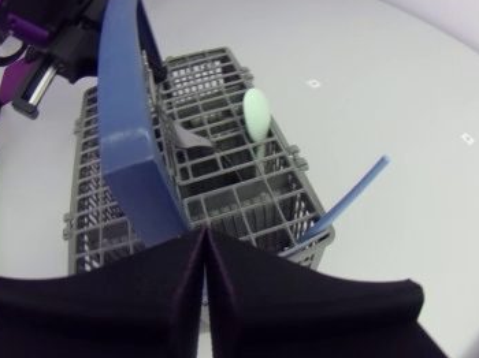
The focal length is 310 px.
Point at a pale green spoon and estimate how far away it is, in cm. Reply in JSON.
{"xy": [255, 108], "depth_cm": 18.6}
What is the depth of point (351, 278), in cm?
23.6
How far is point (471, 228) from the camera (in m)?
0.23
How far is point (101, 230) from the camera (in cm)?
16.8
